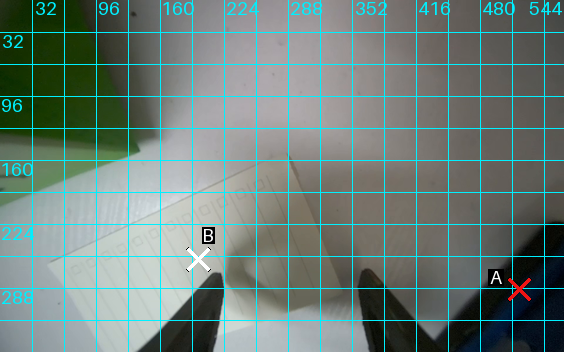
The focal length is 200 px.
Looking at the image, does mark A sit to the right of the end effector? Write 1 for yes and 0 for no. 1
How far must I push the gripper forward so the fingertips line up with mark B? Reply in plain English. Around 0.010 metres forward.
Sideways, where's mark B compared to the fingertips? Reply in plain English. 0.046 metres left or so.
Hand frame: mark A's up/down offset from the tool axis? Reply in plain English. Go 0.002 metres down.
